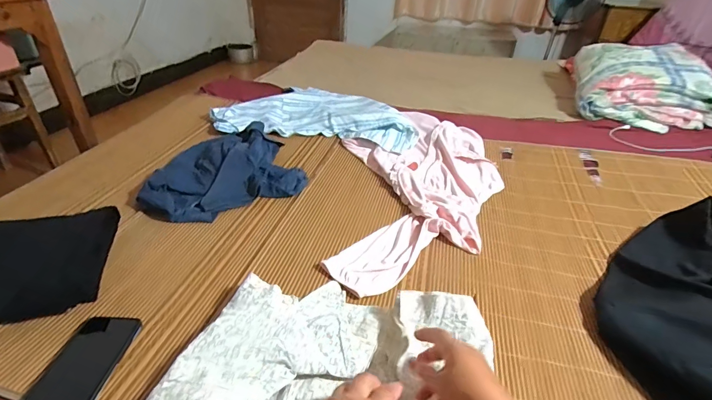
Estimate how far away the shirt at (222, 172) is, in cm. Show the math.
Endpoints: (137, 194), (282, 146)
Physical size ≈ 35.6 cm
Apparent size = √((282 − 137)² + (194 − 146)²) = 153 px
Focal length ≈ 380 px
Depth = focal length × physical size / apparent size = 380 × 35.6 / 153 = 88.4 cm
